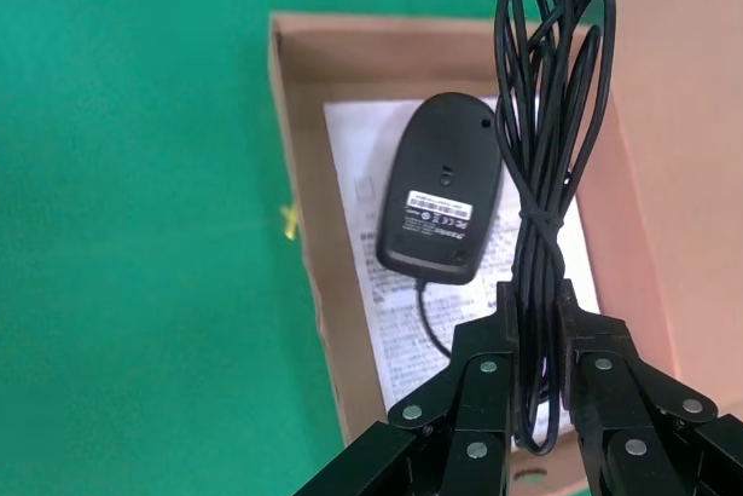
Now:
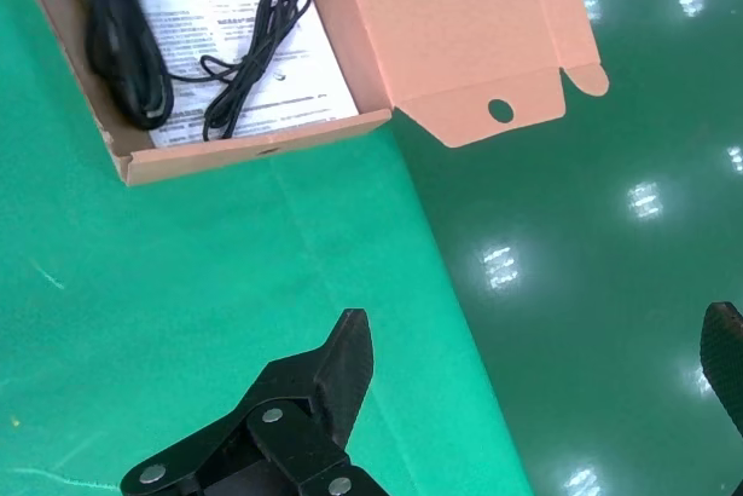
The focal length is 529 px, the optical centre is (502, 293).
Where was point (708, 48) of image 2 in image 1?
out of view
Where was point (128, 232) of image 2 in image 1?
out of view
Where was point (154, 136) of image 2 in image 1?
hidden
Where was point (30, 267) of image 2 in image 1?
out of view
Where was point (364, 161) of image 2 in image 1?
hidden
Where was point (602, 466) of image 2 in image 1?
out of view
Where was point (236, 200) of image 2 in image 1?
out of view
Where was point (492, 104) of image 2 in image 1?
out of view
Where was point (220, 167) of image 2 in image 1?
out of view
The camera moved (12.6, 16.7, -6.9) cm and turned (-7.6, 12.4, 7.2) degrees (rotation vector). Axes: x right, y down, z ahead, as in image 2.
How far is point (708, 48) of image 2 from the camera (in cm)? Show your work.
Same point in image 1: out of view, so can't triangulate
Depth ≈ 74.1 cm
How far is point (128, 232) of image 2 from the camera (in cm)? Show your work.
Same point in image 1: out of view, so can't triangulate
Depth ≈ 32.7 cm
